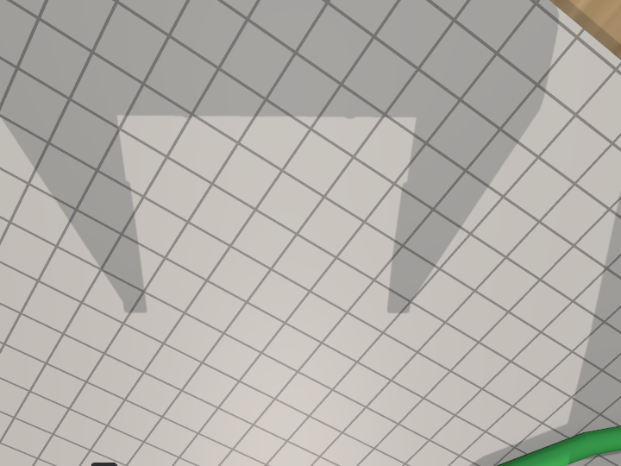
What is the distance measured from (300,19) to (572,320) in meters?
0.105

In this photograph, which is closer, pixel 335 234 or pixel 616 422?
pixel 335 234

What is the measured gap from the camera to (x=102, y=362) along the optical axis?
0.155 meters

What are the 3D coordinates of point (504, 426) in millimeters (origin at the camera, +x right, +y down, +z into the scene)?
(58, 58, 167)

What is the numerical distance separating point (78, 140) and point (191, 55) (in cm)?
3.3

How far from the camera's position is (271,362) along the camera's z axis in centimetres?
15.6

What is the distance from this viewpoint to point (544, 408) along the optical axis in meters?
0.164

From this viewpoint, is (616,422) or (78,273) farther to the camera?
(616,422)

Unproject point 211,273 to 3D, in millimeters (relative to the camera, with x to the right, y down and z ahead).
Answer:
(-25, 10, 143)

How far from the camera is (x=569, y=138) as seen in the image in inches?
5.05

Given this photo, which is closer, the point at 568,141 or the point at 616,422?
the point at 568,141

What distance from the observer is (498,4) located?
0.116m

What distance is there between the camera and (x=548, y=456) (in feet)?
0.545

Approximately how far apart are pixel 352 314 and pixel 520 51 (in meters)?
0.075

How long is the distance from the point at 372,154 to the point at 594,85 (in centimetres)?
5.1

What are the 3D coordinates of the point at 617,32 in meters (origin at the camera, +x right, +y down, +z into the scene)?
(0.067, -0.043, 0.121)

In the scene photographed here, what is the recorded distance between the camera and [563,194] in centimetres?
13.4

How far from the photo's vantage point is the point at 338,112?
0.410 ft

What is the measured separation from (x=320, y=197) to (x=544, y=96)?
55 millimetres

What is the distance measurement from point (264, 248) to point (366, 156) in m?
0.034

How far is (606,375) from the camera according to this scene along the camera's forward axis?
15.9 cm
